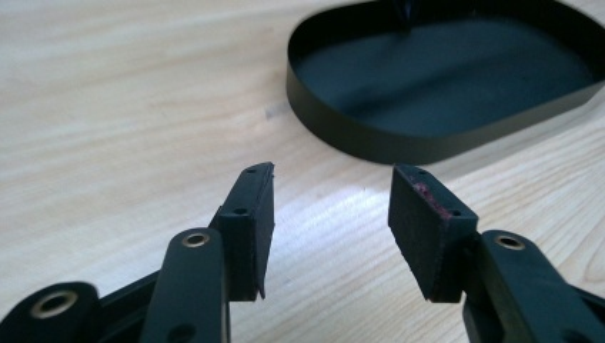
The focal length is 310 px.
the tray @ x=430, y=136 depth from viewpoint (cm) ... 17
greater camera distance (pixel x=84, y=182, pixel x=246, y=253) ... pixel x=84, y=182
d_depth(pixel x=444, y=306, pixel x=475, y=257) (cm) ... 8
